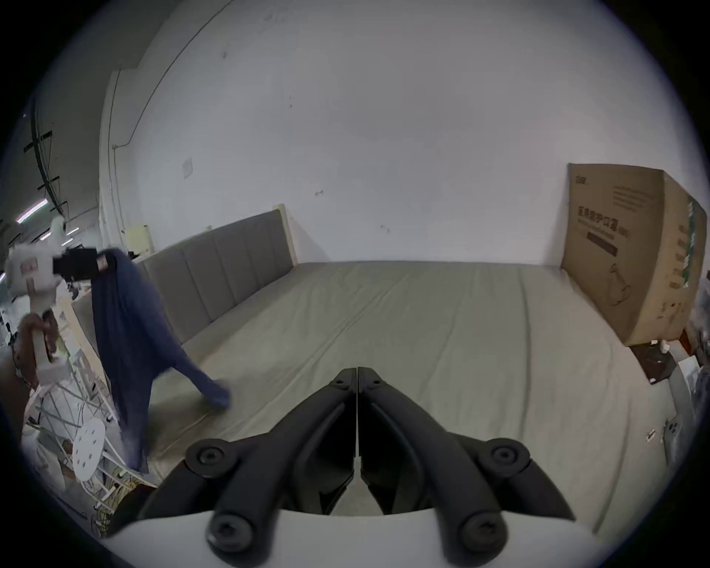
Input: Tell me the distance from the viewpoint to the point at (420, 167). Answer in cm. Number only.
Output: 81.4
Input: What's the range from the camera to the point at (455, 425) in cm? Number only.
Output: 28.3
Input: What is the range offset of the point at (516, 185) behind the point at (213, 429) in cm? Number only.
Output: 35.8
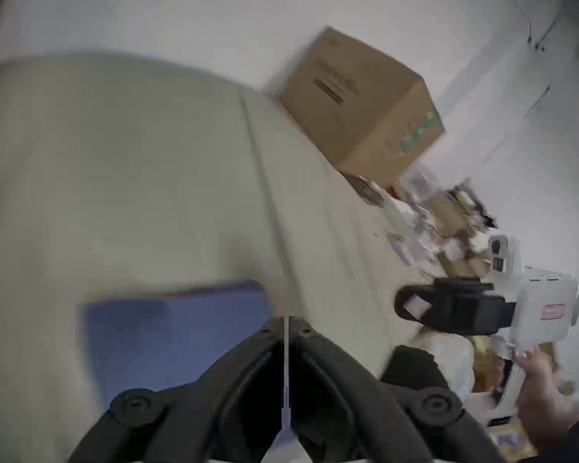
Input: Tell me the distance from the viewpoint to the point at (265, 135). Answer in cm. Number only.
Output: 65.1
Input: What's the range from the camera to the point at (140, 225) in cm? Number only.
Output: 25.0
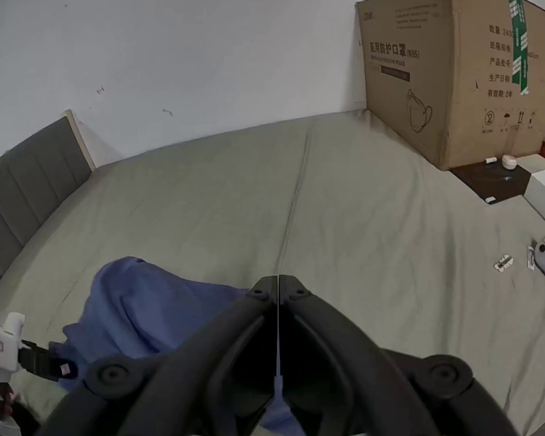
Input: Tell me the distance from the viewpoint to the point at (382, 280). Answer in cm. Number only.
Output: 33.7
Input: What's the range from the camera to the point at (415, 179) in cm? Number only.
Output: 50.3
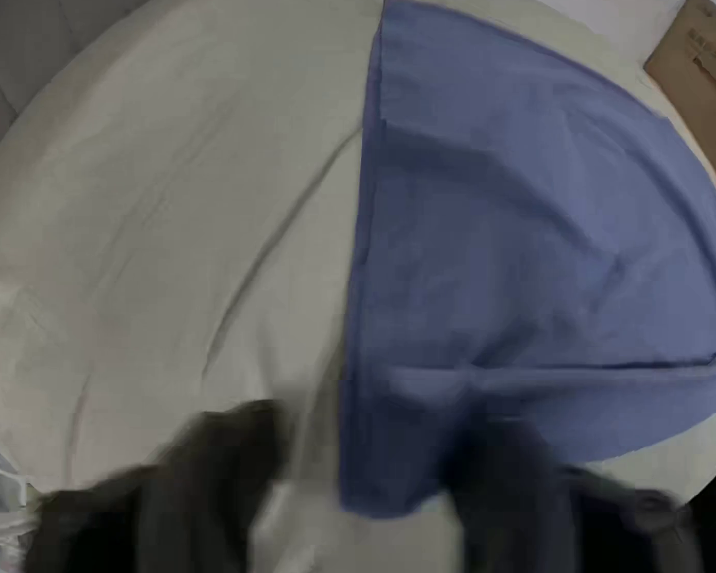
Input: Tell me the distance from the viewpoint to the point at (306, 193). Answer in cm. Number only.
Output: 14.4
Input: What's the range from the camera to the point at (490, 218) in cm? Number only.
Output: 15.1
